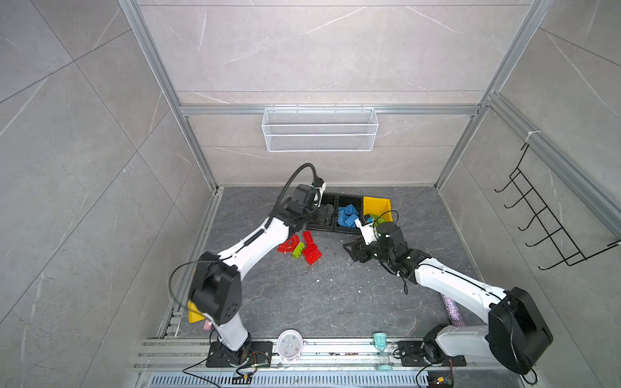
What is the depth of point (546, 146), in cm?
66.9
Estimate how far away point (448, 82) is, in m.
0.870
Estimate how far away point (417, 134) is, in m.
1.043
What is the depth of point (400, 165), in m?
1.176
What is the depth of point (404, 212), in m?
1.129
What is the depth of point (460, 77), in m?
0.862
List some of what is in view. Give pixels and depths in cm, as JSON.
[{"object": "black wire hook rack", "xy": [545, 215], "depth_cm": 70.6}, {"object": "green lego beside arch", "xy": [299, 248], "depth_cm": 97.1}, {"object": "white wire mesh basket", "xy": [298, 128], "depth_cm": 91.9}]
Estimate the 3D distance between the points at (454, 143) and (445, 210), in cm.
33.6
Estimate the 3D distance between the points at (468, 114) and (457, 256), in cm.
58.4
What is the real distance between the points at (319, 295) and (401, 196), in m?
0.654
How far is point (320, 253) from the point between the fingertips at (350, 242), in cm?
17.5
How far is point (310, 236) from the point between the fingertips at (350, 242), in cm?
22.8
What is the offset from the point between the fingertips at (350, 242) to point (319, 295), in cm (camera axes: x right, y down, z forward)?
-11.3, 19.9, 2.2
